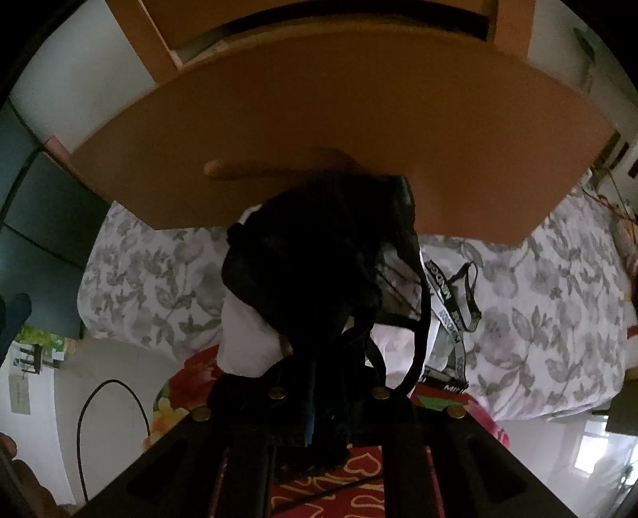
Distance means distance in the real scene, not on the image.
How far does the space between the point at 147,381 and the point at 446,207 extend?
468 millimetres

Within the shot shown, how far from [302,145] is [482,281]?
0.279 metres

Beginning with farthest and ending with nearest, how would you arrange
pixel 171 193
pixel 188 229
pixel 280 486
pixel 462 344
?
pixel 188 229
pixel 462 344
pixel 171 193
pixel 280 486

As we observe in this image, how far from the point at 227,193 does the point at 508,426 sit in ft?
1.315

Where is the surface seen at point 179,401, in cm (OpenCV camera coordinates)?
(-11.4, 9.6, 15.3)

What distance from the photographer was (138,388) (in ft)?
1.017

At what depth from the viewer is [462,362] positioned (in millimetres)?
199

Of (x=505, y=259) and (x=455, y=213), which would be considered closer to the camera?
(x=455, y=213)

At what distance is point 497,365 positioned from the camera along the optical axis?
0.234 meters

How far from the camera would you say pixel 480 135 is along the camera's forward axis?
83 millimetres

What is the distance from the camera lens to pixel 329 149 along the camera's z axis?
116mm

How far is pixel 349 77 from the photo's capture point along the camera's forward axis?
7.3cm

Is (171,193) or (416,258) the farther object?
(171,193)

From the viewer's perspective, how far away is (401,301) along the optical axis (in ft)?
0.448

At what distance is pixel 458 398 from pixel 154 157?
11.84 inches

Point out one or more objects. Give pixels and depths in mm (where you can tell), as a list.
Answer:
- black underwear [315, 255]: 114 mm
- flowered bedding [538, 299]
- open drawer [319, 119]: 98 mm

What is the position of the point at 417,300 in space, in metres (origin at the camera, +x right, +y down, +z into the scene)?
(0.055, 0.012, 0.136)

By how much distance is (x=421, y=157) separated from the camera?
0.354 feet
